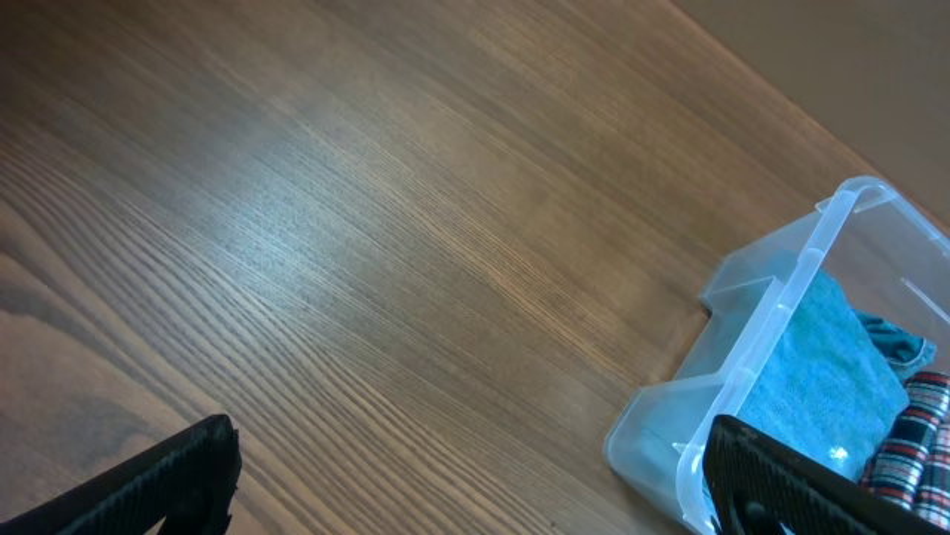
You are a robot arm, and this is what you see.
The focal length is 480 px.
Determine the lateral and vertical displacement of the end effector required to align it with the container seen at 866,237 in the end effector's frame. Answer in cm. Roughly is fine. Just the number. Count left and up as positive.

[-29, -6]

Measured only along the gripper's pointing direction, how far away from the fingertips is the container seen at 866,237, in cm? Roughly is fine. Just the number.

26

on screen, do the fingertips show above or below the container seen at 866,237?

below

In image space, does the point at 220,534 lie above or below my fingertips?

below

